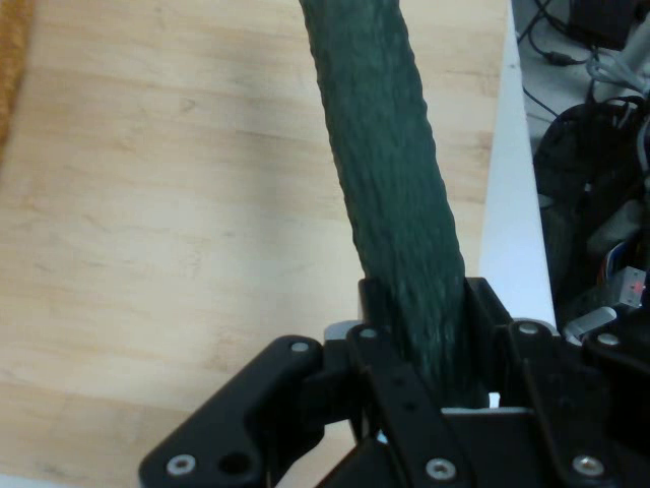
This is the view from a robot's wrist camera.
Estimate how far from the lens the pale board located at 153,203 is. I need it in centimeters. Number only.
36.6
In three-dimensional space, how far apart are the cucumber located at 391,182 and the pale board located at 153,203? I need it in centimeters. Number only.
21.3
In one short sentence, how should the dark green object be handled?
It should be held firmly but gently, so that it neither slips nor has its surface crushed.
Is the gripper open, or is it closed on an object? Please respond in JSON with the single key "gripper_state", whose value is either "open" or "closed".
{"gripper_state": "closed"}
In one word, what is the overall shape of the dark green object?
Cylindrical
